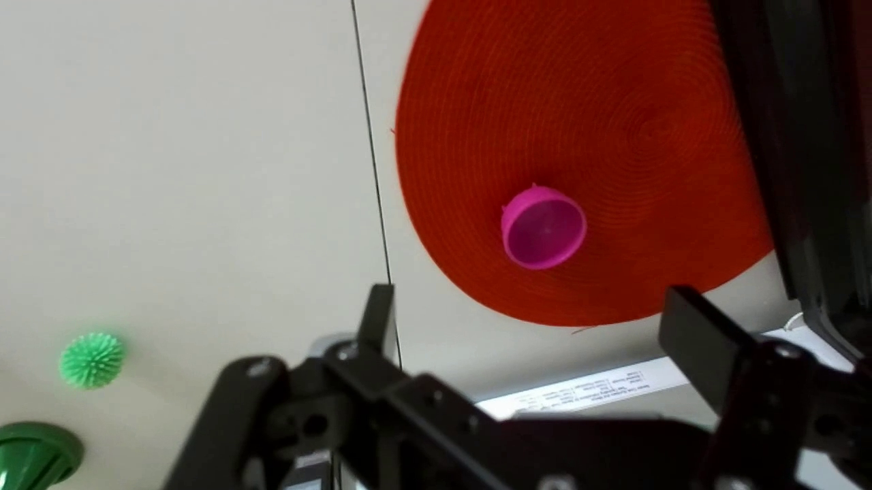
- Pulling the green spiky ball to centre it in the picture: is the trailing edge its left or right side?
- left
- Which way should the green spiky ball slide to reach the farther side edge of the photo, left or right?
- right
